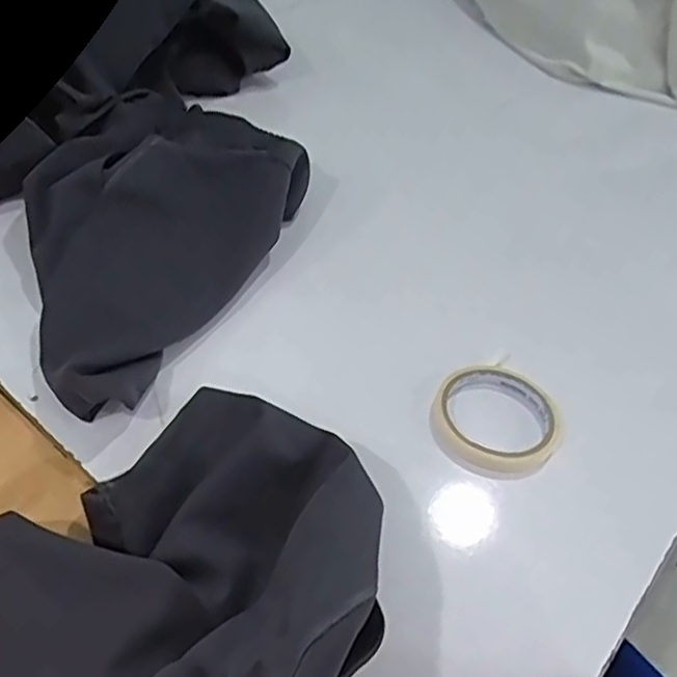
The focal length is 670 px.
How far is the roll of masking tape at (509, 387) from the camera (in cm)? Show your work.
Edges: (429, 421), (561, 422)
Actual size ≈ 10.0 cm
Size in the image = √((561 − 429)² + (422 − 421)²) = 132 px
Depth = focal length × actual size ÷ size in the image = 670 × 10.0 ÷ 132 = 50.8 cm
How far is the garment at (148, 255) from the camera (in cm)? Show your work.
Edges: (291, 140), (56, 397)
Actual size ≈ 30.4 cm
Size in the image = √((291 − 56)² + (397 − 140)²) = 348 px
Depth = focal length × actual size ÷ size in the image = 670 × 30.4 ÷ 348 = 58.5 cm
